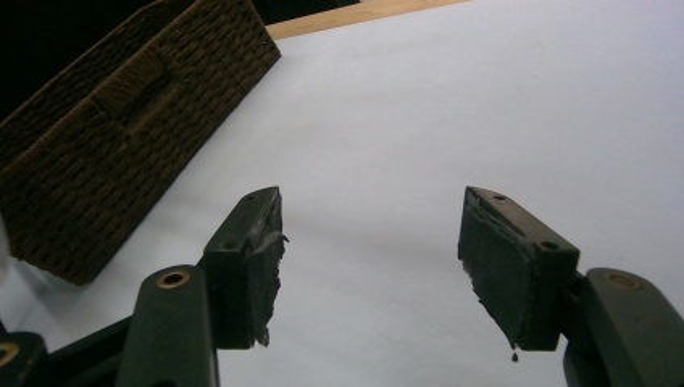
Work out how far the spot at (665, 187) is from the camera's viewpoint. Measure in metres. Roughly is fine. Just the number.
0.18
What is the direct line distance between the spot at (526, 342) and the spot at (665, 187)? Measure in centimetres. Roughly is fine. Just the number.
16
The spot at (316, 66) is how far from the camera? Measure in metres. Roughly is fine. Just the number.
0.43
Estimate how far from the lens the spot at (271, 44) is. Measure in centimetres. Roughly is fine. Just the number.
48
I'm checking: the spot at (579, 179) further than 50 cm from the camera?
No
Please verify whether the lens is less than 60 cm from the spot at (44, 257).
Yes
